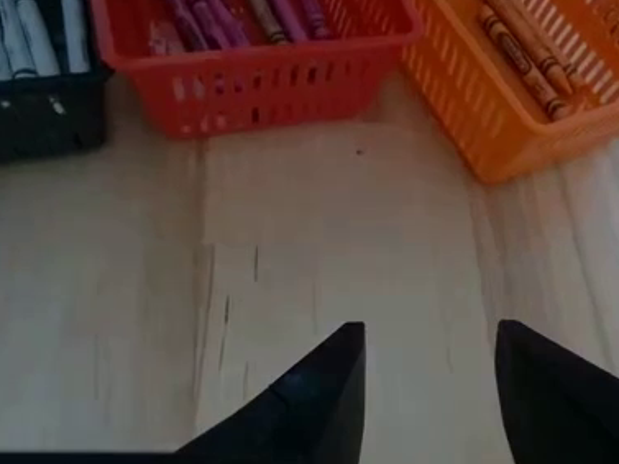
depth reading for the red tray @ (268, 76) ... 20.3 cm.
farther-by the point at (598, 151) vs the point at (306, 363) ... 17.1 cm.
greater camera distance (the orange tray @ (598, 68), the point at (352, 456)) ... The orange tray @ (598, 68).
